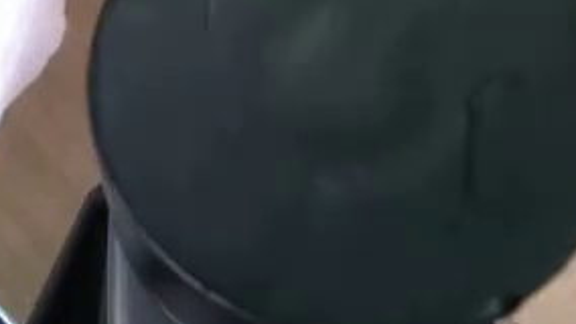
straight-line distance the spot at pixel (72, 59) to the spot at pixel (78, 27) (cm) = 3
straight-line distance the spot at pixel (78, 175) to the spot at pixel (27, 278) (cm) = 8
more distant of the spot at pixel (78, 27) / the spot at pixel (27, 278) = spot at pixel (78, 27)
viewer distance to the spot at pixel (31, 116) (cm) = 41
the spot at pixel (78, 175) depth (from camera) (cm) = 41
distance from camera to the spot at pixel (72, 59) (cm) = 44
